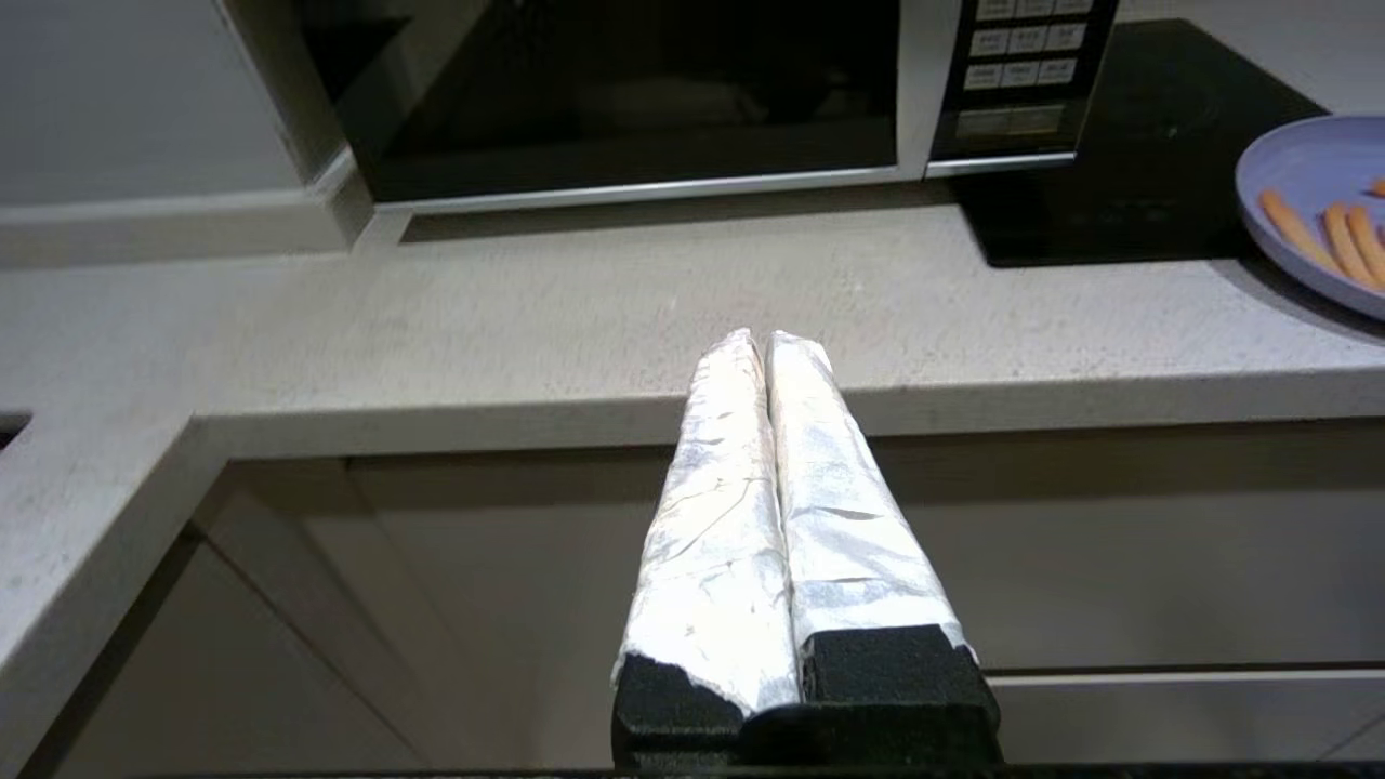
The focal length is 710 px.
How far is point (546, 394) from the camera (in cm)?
38.7
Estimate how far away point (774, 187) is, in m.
0.481
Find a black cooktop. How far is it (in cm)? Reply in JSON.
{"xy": [1137, 203], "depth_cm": 44.8}
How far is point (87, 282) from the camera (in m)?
0.525
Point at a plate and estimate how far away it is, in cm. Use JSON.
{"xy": [1315, 160], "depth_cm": 43.5}
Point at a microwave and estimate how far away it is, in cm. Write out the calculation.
Position in the image: (522, 104)
Edge pixels: (333, 106), (1086, 106)
Size in pixels = 1086 − 333 = 753 px
Physical size ≈ 47.4 cm
Distance from the camera = focal length × physical size / size in pixels = 710 × 47.4 / 753 = 44.7 cm
